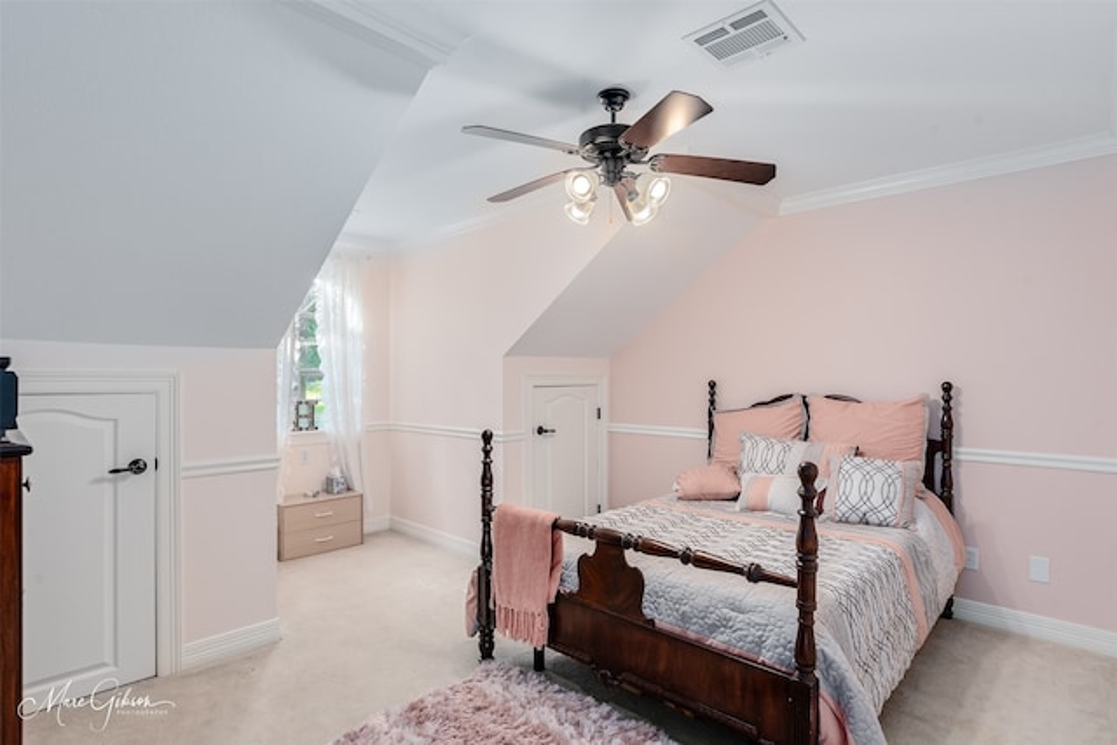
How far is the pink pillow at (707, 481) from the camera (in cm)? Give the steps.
Edges: (674, 486), (740, 486)
Physical span ≈ 38.1 cm
Span in the image = 740 − 674 = 66 px
Focal length ≈ 620 px
Depth = focal length × physical span ÷ span in the image = 620 × 38.1 ÷ 66 = 357.9 cm
